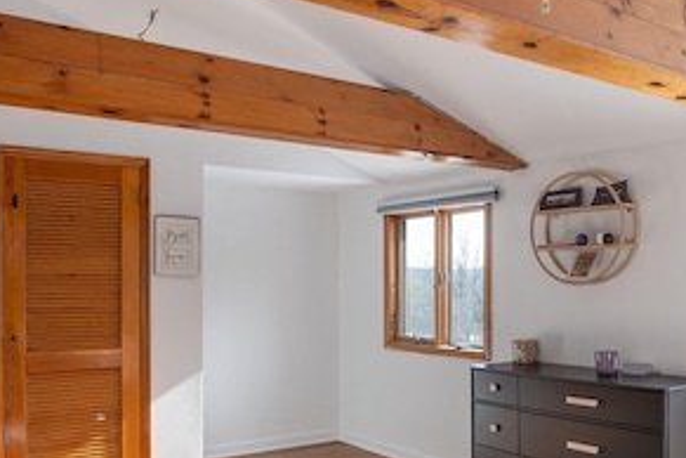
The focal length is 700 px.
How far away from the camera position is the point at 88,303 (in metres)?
3.93

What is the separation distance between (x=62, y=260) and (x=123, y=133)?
81cm

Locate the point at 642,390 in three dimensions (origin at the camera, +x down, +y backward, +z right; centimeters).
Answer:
(72, -310, 133)

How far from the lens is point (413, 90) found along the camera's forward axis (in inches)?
159

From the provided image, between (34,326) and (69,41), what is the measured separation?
65.1 inches

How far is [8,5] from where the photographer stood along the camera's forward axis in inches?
146

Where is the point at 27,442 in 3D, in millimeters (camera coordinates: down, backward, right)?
(1154, -3673, -1702)

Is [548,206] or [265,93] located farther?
[548,206]

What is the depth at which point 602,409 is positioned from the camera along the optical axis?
3237mm

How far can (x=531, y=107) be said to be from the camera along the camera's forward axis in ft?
12.4

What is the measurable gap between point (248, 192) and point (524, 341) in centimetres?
245

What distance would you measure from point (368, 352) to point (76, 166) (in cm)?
267

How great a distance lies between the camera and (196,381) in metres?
4.24

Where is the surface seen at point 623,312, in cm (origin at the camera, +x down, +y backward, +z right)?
(46, -378, 150)

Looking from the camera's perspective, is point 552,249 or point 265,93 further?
point 552,249

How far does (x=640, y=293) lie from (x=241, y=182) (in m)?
2.81

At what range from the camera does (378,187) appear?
546cm

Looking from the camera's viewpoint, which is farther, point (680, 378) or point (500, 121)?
point (500, 121)

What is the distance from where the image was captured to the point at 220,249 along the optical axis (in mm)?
5319

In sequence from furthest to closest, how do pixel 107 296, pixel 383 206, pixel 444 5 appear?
1. pixel 383 206
2. pixel 107 296
3. pixel 444 5

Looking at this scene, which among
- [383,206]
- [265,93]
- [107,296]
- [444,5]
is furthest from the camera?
[383,206]

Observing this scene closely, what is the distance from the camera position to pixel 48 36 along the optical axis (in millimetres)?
2821

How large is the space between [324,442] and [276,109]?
10.6 feet
